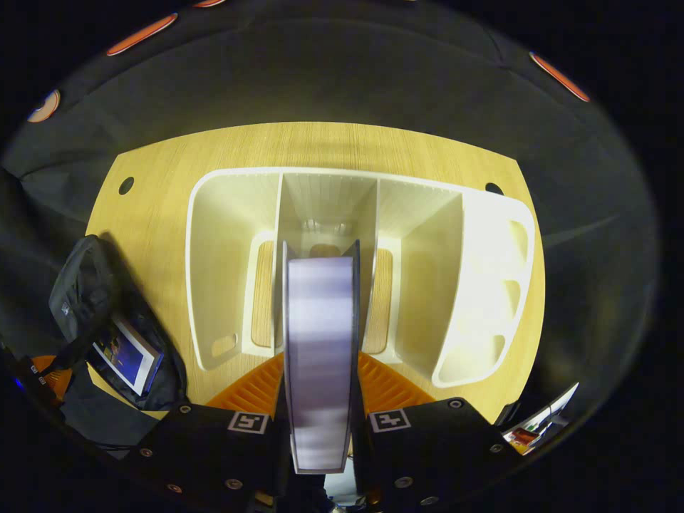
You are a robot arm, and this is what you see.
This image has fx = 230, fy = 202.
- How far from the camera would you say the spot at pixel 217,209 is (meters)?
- Roughly 0.212 meters.
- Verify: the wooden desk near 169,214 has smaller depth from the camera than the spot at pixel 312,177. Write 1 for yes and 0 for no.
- 0
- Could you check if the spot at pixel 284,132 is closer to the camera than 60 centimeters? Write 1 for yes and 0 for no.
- 1
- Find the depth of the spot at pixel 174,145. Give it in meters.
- It's about 0.371 meters away.
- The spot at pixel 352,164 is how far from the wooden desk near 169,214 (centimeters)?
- They're about 35.9 centimeters apart.
